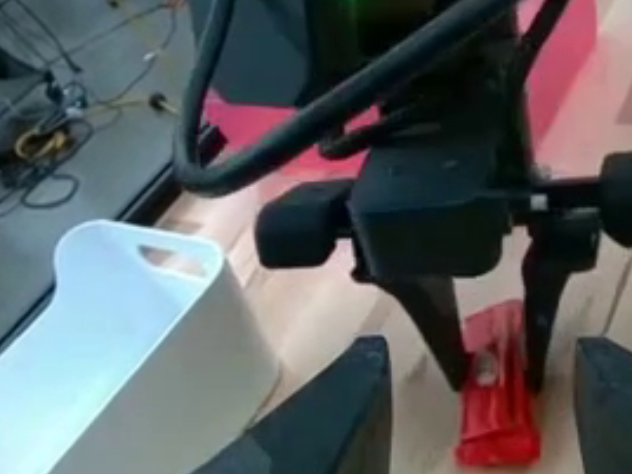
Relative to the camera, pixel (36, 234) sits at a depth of 2630mm.
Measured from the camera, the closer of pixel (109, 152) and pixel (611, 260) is pixel (611, 260).
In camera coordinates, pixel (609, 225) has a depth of 276mm.
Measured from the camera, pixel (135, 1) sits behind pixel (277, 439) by 4005mm.
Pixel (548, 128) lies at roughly 473mm from the camera.
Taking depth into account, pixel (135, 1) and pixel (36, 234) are 1888mm apart.
